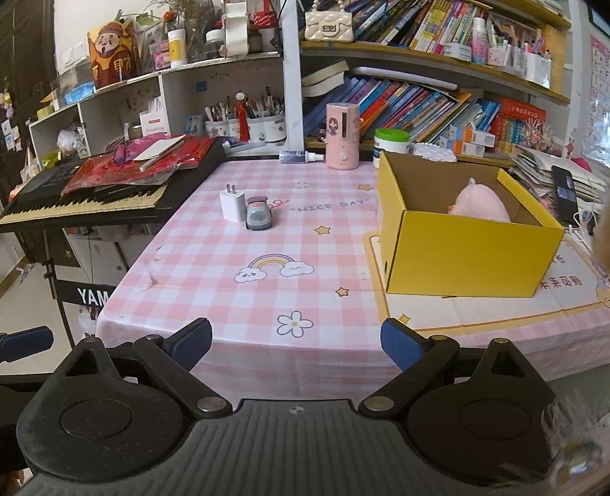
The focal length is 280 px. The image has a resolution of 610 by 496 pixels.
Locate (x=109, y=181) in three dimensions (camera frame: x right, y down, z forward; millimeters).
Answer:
(-473, -185, 603)

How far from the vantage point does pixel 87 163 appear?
75.1 cm

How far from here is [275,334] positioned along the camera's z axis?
30.9cm

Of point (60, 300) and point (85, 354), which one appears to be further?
point (60, 300)

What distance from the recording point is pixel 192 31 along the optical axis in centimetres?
65.8

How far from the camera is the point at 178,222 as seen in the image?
20.48 inches

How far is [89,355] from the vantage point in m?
0.068

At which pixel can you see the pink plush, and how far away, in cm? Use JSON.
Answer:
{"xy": [481, 202], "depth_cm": 32.8}

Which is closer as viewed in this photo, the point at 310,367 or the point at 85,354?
the point at 85,354

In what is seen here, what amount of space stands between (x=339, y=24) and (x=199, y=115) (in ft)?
1.868

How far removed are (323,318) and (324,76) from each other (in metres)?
0.670

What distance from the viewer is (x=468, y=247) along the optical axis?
0.286 meters

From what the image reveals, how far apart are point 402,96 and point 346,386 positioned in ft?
2.562

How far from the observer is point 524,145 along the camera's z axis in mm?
677

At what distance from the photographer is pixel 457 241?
285 mm

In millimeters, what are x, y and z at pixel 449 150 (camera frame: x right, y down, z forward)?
(435, -287, 677)

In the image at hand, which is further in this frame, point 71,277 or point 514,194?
point 71,277

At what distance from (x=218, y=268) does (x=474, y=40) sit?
3.029 ft
